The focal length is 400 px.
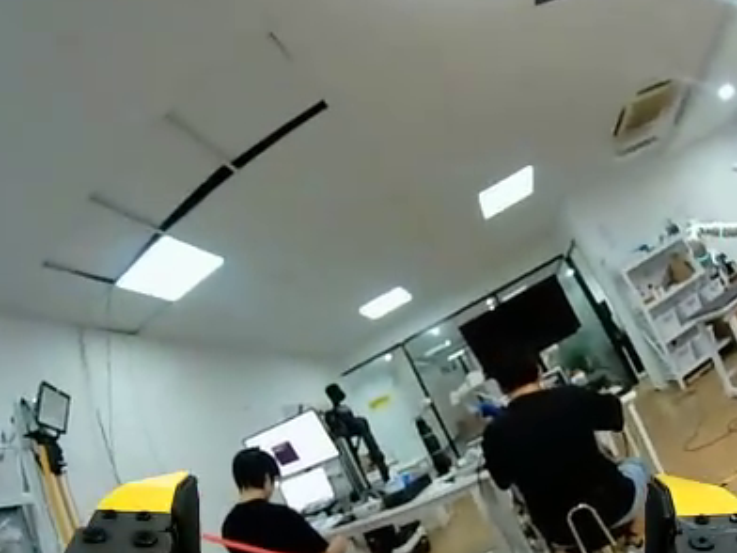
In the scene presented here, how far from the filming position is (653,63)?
7.595ft

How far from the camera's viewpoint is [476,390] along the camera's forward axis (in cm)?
295.9

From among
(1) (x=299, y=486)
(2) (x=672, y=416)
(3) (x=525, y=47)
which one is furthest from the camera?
(2) (x=672, y=416)

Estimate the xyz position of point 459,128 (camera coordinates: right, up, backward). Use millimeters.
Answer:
(591, 1014, -2519)

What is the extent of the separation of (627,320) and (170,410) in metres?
4.94

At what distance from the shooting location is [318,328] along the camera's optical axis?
4855 millimetres

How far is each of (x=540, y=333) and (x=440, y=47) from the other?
5.357ft

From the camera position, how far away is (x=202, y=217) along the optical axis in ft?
7.41

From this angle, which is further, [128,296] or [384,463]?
[384,463]

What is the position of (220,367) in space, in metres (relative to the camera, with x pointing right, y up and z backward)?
(-1.557, -0.908, -3.857)

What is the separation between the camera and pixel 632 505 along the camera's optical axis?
1012 mm

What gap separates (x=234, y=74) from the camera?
1522 mm

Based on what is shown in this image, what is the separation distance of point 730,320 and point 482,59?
2.30 meters

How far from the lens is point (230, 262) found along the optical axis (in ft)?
9.27

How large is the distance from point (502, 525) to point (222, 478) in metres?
2.44

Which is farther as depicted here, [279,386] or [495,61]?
[279,386]

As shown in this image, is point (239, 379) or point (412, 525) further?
point (239, 379)

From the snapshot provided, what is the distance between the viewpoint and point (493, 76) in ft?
6.96

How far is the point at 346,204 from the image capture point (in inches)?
111.22

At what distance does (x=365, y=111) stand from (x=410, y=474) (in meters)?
1.98

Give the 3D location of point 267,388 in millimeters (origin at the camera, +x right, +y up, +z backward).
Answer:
(-1211, -1286, -4450)

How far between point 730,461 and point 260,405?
425.8 centimetres

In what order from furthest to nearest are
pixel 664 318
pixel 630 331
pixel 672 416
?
pixel 630 331 > pixel 664 318 > pixel 672 416
